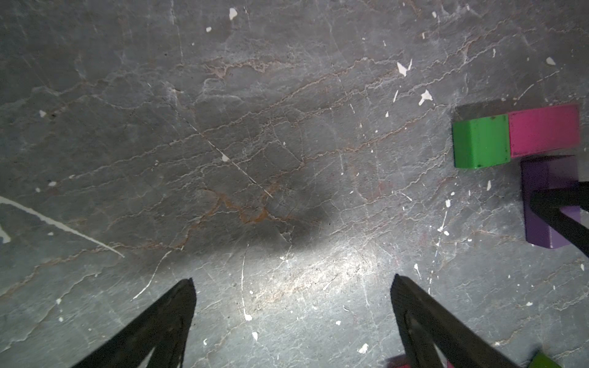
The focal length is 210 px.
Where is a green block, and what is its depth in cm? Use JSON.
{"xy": [479, 136], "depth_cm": 13.3}
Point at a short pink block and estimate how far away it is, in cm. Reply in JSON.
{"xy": [534, 125], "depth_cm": 13.9}
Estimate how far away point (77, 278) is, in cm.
11.4
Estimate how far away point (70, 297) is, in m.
0.114
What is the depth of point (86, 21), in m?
0.109
